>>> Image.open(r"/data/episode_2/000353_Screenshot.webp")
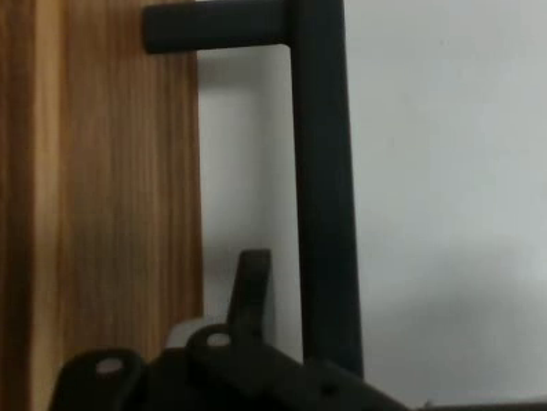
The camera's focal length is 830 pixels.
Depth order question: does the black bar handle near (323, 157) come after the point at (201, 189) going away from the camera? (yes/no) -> no
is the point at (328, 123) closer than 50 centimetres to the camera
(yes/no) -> yes
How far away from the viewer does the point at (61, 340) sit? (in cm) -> about 16.9 centimetres
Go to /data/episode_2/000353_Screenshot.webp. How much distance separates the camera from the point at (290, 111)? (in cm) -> about 28.8 centimetres
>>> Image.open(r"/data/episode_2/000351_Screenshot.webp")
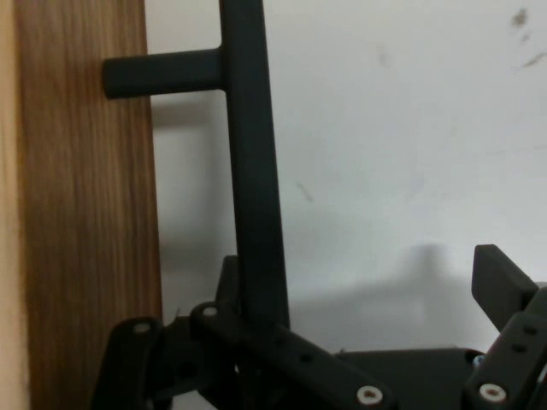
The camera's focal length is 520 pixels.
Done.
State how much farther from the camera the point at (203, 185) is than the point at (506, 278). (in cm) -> about 8.0 centimetres
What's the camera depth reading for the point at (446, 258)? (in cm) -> about 22.0 centimetres
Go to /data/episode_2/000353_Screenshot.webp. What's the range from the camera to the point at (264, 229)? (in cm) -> about 28.3 centimetres
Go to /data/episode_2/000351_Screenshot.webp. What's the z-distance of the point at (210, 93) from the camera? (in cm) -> about 24.0 centimetres
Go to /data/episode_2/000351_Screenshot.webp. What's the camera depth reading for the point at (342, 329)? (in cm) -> about 22.2 centimetres
